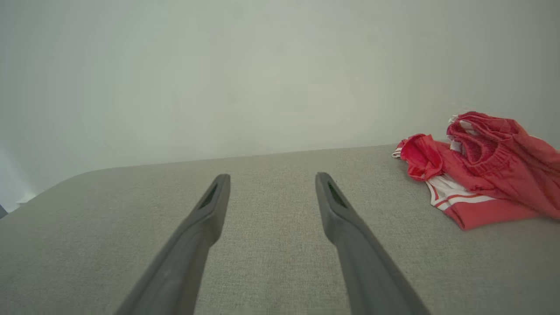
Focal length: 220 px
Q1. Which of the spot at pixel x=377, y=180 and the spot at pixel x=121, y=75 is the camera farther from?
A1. The spot at pixel x=121, y=75

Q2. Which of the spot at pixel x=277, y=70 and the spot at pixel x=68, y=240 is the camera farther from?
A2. The spot at pixel x=277, y=70

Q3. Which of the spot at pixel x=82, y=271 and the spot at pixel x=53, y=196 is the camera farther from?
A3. The spot at pixel x=53, y=196

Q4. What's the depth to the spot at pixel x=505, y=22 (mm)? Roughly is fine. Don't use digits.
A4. Four hundred twenty-nine millimetres

